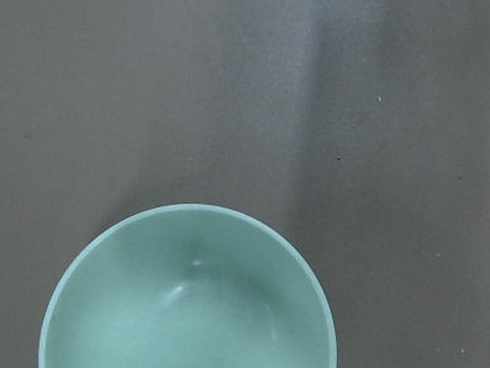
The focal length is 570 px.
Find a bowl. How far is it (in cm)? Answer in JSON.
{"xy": [188, 340], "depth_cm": 30.9}
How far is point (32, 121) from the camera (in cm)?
34.0
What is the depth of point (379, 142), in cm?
33.2
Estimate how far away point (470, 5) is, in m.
0.346
